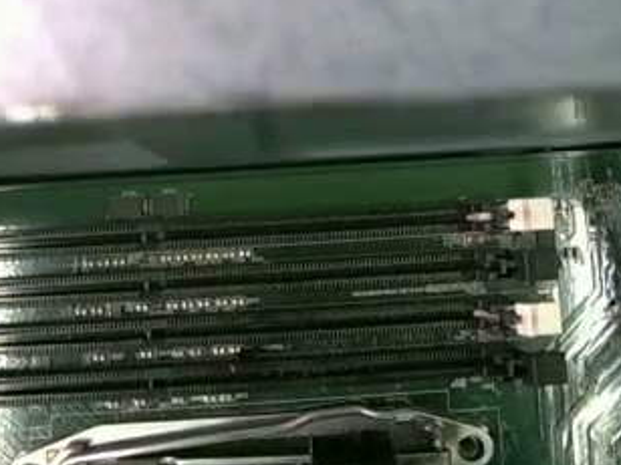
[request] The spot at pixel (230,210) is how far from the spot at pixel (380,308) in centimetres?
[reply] 3.8 centimeters
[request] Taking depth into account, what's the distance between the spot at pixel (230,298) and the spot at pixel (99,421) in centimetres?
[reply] 3.8 centimeters
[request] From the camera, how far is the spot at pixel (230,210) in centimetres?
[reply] 17.3 centimeters
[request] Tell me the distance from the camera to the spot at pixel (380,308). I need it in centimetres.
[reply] 17.4 centimeters
